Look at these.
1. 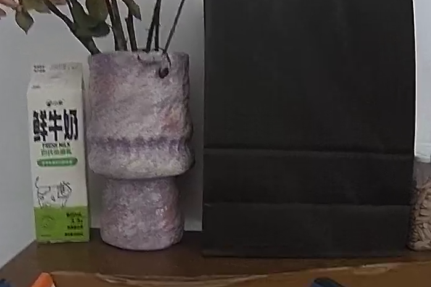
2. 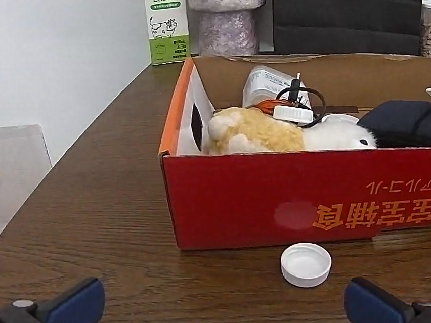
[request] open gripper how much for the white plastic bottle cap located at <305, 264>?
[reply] 3.1 cm
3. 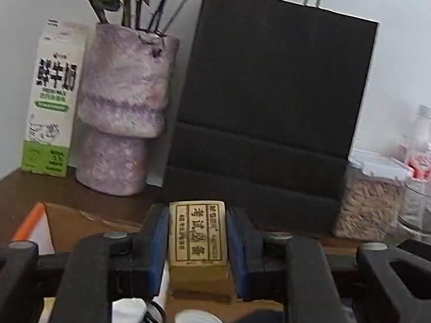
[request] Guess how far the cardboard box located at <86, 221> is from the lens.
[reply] Estimated at 38.1 cm.
